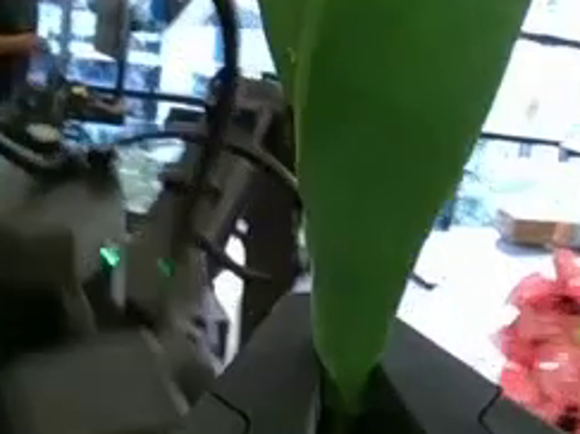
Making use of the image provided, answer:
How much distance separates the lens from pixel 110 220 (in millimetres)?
257

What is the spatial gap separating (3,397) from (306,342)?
0.483 ft

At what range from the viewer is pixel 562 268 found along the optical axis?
0.887ft

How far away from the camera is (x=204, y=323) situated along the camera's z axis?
34.7cm

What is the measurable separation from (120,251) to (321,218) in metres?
0.191

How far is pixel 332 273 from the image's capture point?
0.269ft

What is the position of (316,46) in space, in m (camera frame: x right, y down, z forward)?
(0.003, -0.017, 0.076)

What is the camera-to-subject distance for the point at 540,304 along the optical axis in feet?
0.905

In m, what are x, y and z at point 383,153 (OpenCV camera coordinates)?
(0.009, -0.006, 0.078)

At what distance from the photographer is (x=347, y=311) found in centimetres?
8.3

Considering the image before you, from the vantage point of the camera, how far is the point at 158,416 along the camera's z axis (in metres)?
0.203

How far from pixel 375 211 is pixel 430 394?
0.062 feet

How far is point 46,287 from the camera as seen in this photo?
0.238 metres

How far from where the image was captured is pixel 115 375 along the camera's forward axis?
21.0 centimetres

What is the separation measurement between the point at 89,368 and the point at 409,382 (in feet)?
0.493

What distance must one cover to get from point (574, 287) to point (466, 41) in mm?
212

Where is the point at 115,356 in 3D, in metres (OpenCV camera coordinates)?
(-0.049, 0.039, 0.215)

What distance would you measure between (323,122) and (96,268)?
0.186 metres
